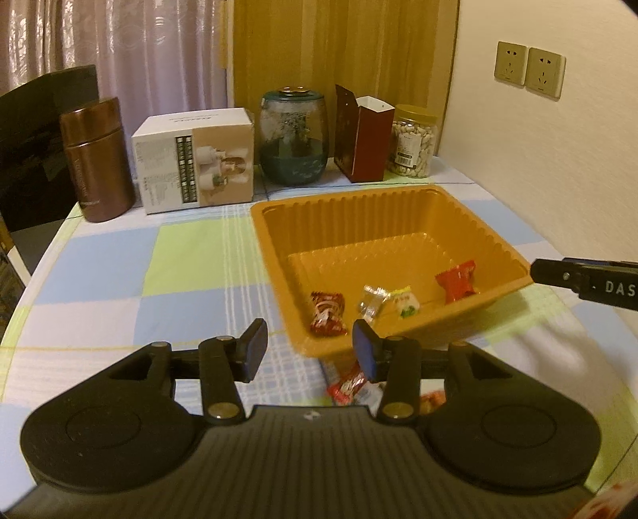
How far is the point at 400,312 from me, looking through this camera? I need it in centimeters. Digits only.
29.0
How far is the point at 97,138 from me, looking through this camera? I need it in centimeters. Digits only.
34.1
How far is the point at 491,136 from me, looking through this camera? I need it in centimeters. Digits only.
52.1
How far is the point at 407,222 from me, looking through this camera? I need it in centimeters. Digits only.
40.6
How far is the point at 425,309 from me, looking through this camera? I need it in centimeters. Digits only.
30.5
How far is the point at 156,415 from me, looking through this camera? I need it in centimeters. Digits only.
5.3
